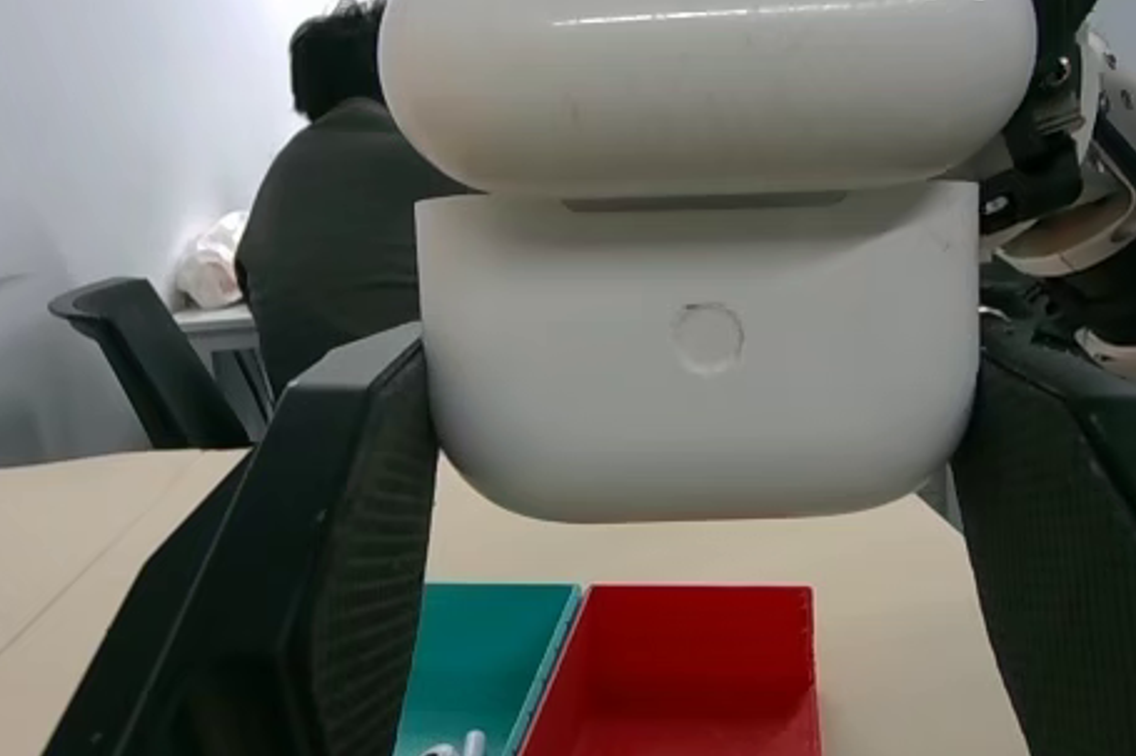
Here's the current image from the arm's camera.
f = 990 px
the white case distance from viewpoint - 0.08 m
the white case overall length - 0.05 m
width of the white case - 0.03 m
